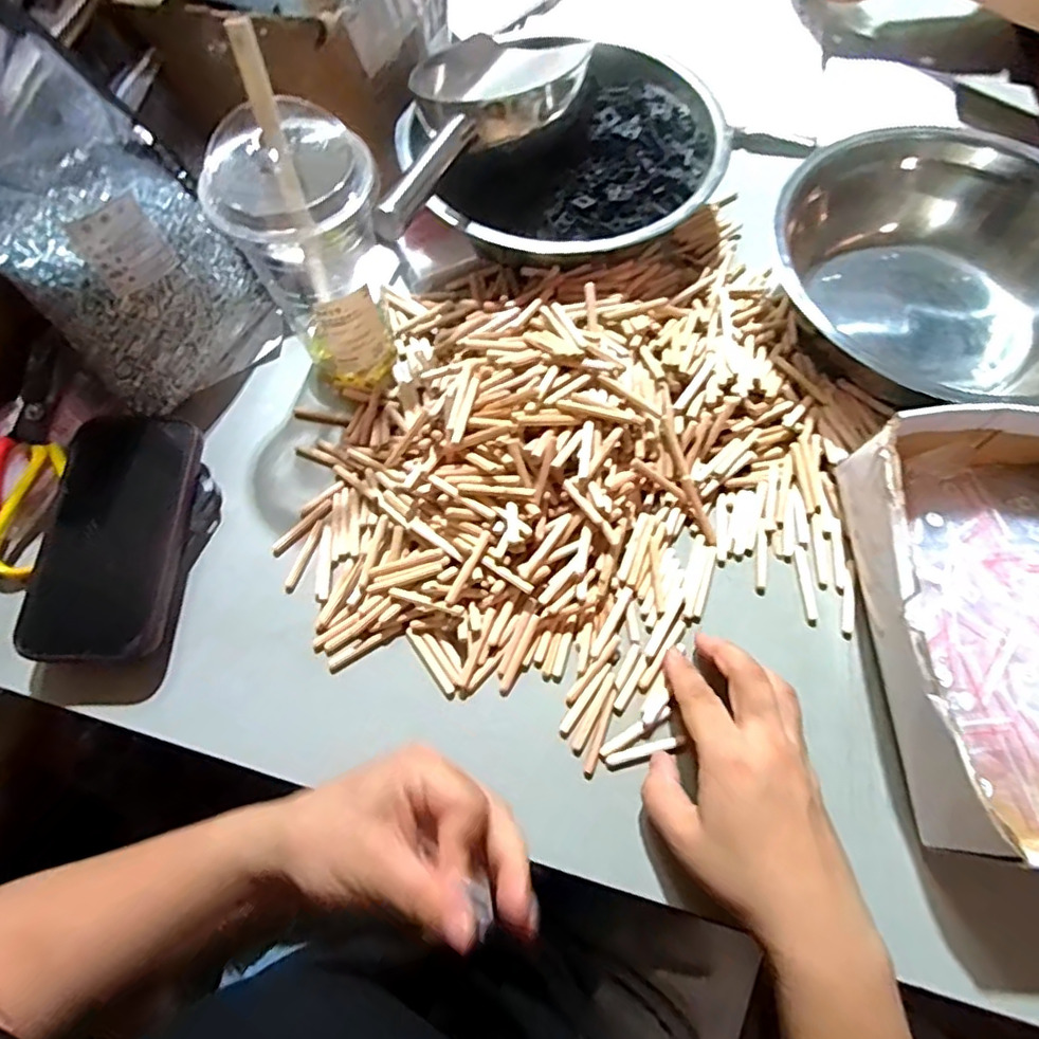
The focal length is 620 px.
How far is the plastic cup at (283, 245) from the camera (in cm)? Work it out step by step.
Endpoints: (217, 127), (392, 366)
Actual size ≈ 19.4 cm
Size in pixels = √((392 − 217)² + (366 − 127)²) = 296 px
Depth = focal length × actual size / size in pixels = 620 × 19.4 / 296 = 40.6 cm
